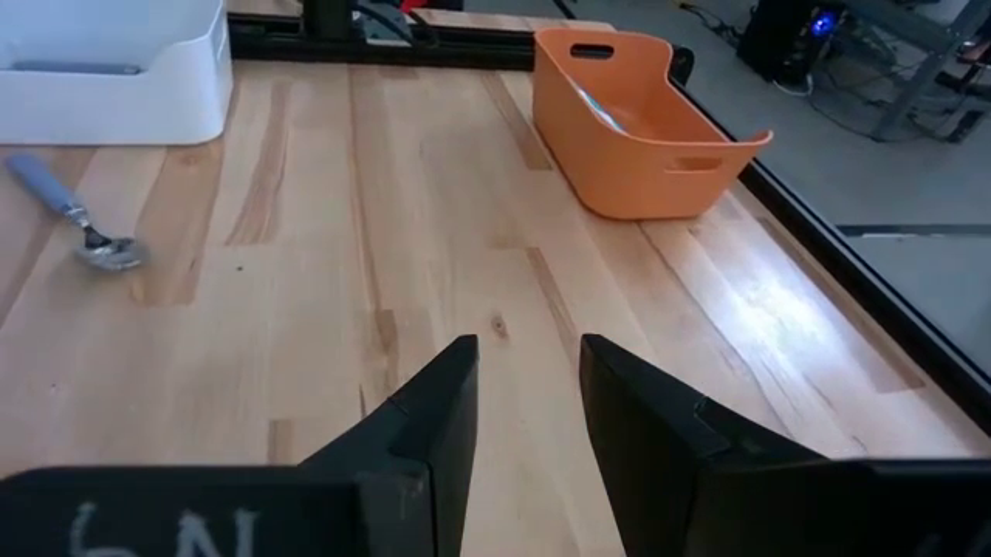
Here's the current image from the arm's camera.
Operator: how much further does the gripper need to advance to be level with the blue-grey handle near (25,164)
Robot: 24.4 centimeters
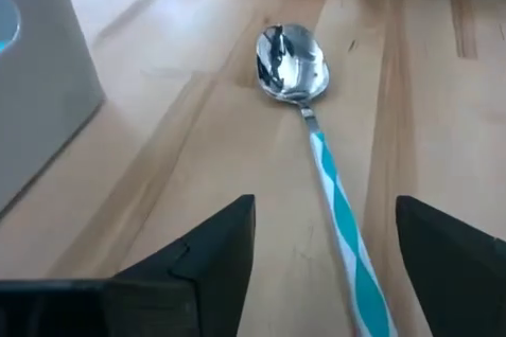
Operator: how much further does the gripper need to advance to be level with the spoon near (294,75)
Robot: 7.6 centimeters
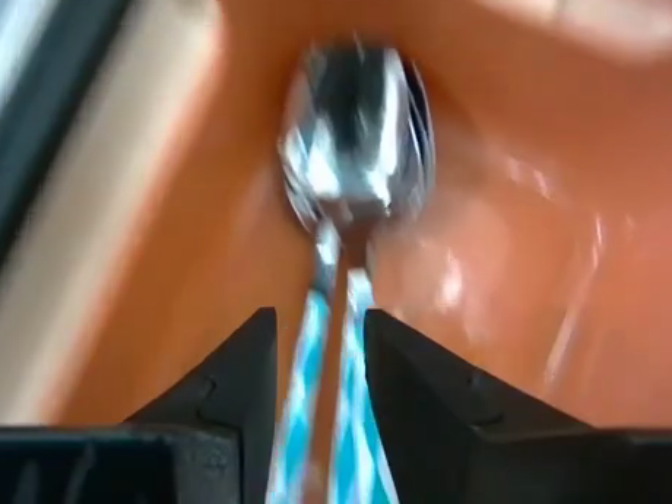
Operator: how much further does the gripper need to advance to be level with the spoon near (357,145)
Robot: 4.3 centimeters
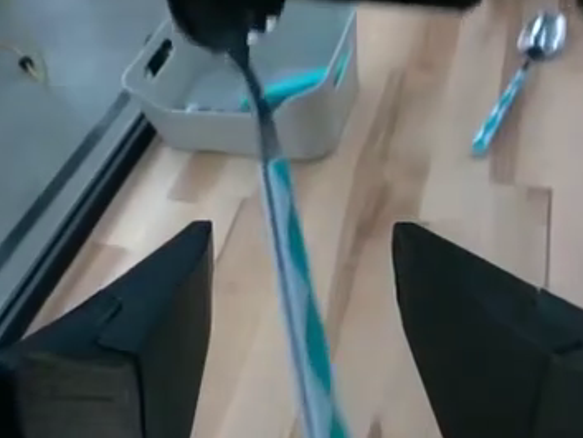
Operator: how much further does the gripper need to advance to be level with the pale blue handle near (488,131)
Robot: 30.9 centimeters
